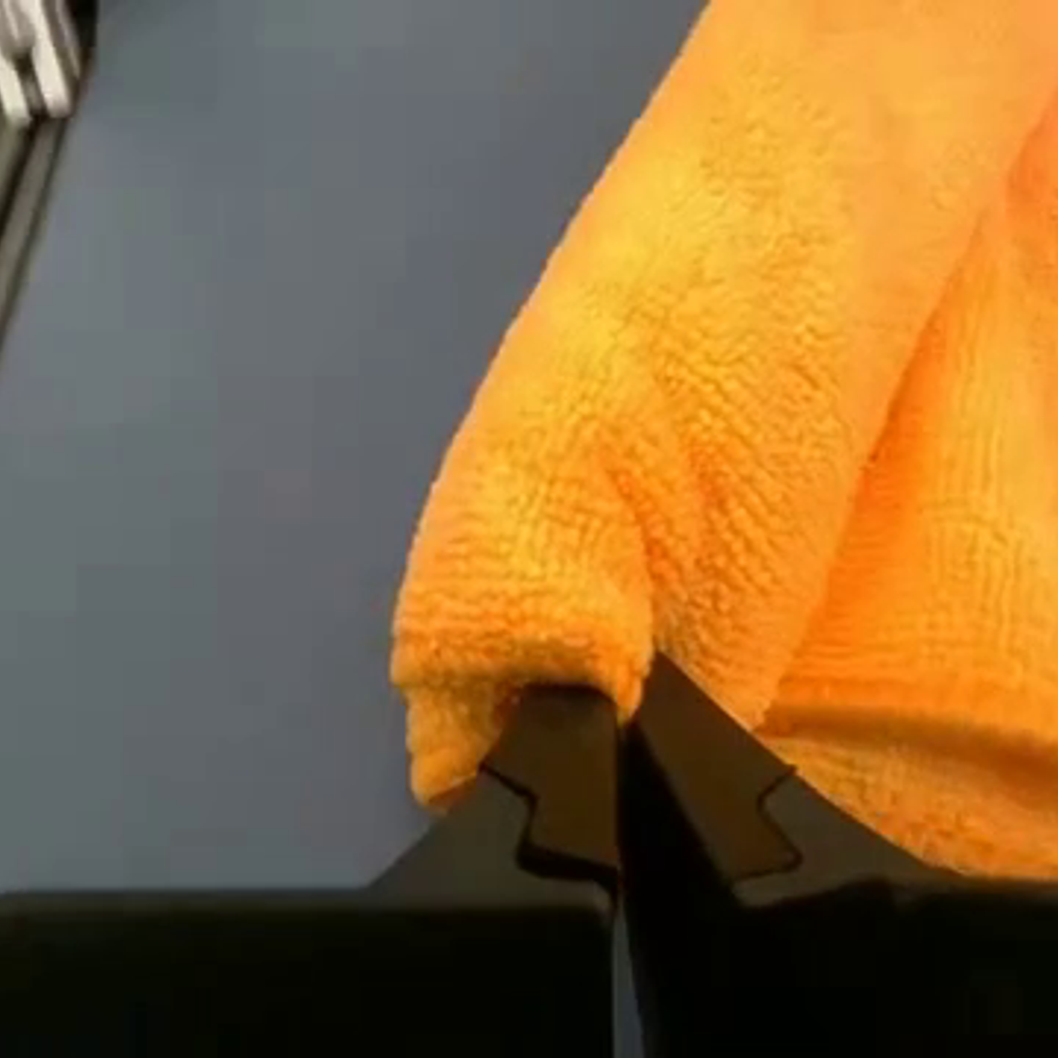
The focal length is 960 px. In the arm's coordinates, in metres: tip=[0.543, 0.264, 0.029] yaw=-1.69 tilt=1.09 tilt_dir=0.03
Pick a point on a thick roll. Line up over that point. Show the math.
Thick roll: at (736, 383)
Spot straight below the gripper: (590, 694)
Gap right in the picture ≈ 0.023 m
Gap up in the picture ≈ 0.037 m
Picture right, in the arm's axes = (cos(yaw), sin(yaw)) = (cos(-1.69), sin(-1.69)) = (-0.119, -0.993)
Picture up, in the arm's axes = (-sin(yaw), cos(yaw)) = (0.993, -0.119)
Move = gap right × picture right + gap up × picture up = 0.023 × (-0.119, -0.993) + 0.037 × (0.993, -0.119) = (0.034, -0.027) m
Target = tip + move = (0.543, 0.264) + (0.034, -0.027) = (0.577, 0.237) m
Distance to move = √(0.034² + (-0.027)²) = 0.043 m
Lined up to begin with (within 0.02 m)? 0.043 ≥ 0.02, so no
